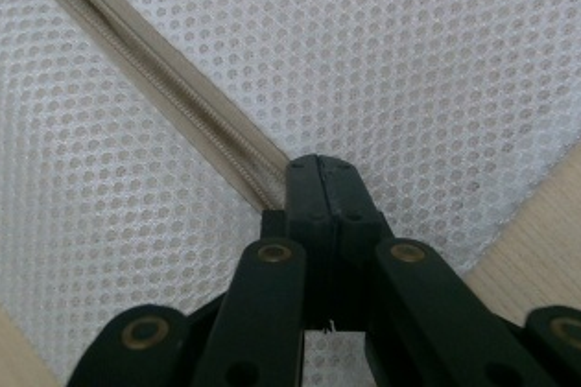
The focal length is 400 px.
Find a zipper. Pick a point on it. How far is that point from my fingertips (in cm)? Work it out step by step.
Where the fingertips would meet: at (313, 189), depth ≈ 11.2 cm
Zipper: at (150, 72), depth ≈ 12.0 cm
Ahead = object depth - fingertip depth = 12.0 - 11.2 = 0.8 cm
Right of the fingertips ≈ -4.8 cm
Down from the fingertips ≈ -3.4 cm
Straight-line distance = √(ahead² + right² + down²) = √(0.8² + (-4.8)² + (-3.4)²) = 5.9 cm
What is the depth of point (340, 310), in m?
0.075
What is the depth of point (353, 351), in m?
0.091
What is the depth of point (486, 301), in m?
0.108
